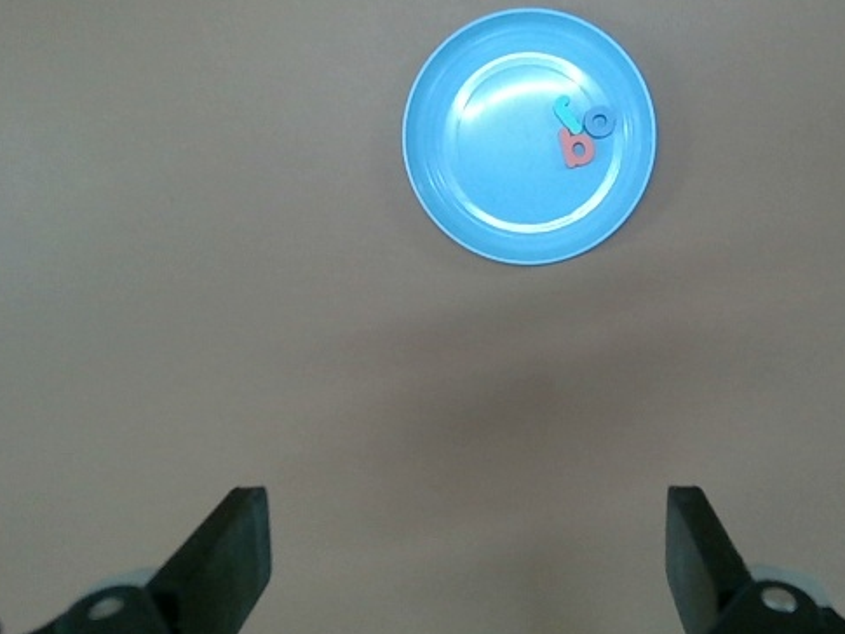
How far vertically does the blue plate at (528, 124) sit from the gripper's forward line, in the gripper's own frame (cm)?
up: 12.6 cm
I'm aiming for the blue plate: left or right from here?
right
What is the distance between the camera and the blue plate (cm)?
roughly 54.1 cm
